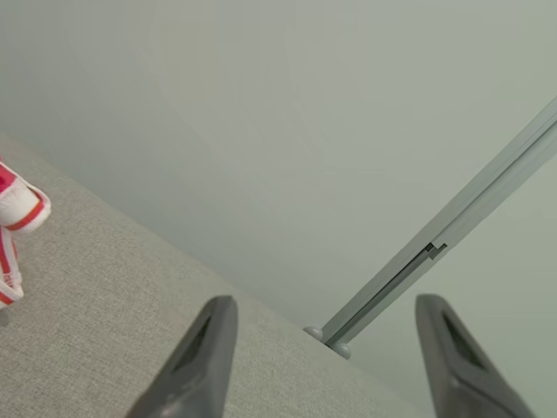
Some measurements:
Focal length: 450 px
### Depth of the spot at pixel (228, 236) from the viewer? Answer in inches.
I'd say 29.3 inches.

### How much more depth does the spot at pixel (394, 351) have than the spot at pixel (352, 116)? Answer in inches.
5.8 inches behind.

### How far does the spot at pixel (445, 92) sit from the spot at pixel (67, 145)? Answer in inches.
Close to 21.5 inches.

### The spot at pixel (67, 145) nearer to the lens than the spot at pixel (377, 383)?
nope

### Please report the distance between the lens and the spot at pixel (445, 92). Answer in inches.
I'd say 25.8 inches.

### Quick one: depth of the spot at pixel (91, 409)? Answer in inches.
Maybe 9.6 inches.

### The spot at pixel (394, 351) is how far from the spot at pixel (352, 116)? Answer in inches.
roughly 17.5 inches

